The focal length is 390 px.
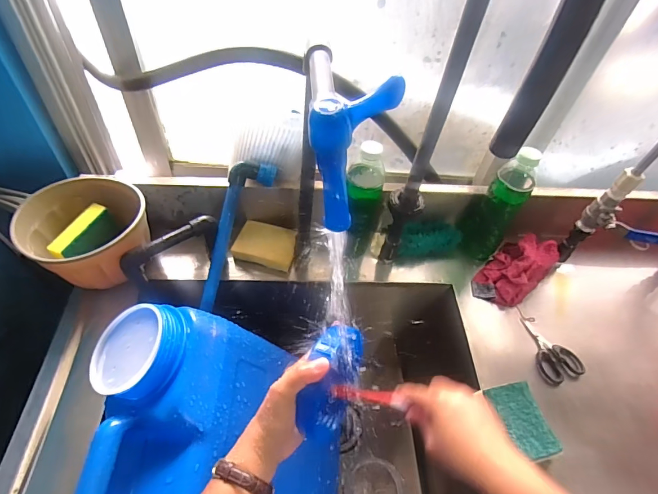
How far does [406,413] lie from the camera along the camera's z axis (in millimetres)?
448

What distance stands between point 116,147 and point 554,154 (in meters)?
0.85

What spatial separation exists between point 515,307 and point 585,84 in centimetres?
37.3

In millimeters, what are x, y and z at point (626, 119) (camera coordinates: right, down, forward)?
(506, -214, 688)

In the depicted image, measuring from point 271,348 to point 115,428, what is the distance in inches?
8.45

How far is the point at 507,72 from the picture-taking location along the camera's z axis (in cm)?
65.0

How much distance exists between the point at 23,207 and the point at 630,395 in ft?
3.06

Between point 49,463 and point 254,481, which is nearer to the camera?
point 254,481

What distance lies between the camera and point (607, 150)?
0.74 m

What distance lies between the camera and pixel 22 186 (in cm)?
65.1

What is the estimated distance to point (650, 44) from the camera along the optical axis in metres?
0.60

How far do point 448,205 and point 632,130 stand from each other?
1.103 feet

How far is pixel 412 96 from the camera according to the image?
67.9 centimetres

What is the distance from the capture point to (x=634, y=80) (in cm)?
63.6

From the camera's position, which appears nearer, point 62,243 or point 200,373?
point 200,373

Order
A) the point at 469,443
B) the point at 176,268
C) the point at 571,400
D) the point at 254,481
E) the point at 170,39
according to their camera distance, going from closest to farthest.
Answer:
the point at 254,481 < the point at 469,443 < the point at 571,400 < the point at 170,39 < the point at 176,268

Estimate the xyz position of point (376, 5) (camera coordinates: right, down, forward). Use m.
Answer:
(0.067, -0.344, 0.577)

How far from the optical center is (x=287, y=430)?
1.213ft

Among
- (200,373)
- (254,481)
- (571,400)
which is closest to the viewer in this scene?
(254,481)

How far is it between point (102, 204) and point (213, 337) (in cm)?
31.6

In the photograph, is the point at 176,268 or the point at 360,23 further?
the point at 176,268

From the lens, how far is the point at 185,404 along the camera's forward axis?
0.42 metres

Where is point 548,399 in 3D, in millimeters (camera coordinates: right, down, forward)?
(314, 220, 550)
